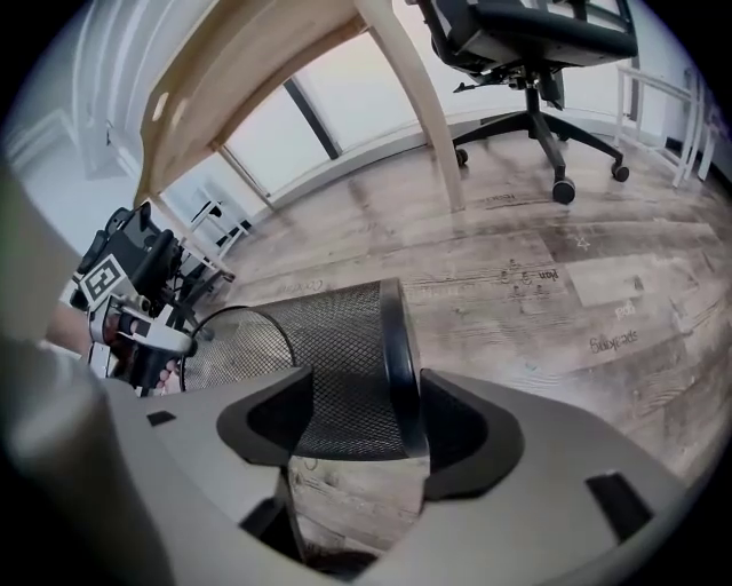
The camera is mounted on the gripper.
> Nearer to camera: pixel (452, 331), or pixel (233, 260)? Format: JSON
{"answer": "pixel (452, 331)"}
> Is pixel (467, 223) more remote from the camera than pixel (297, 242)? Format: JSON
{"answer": false}
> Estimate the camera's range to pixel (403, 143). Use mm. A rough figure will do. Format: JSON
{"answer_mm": 770}
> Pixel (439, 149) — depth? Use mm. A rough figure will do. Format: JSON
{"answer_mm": 296}
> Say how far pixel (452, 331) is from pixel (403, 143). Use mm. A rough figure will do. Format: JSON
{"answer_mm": 1003}
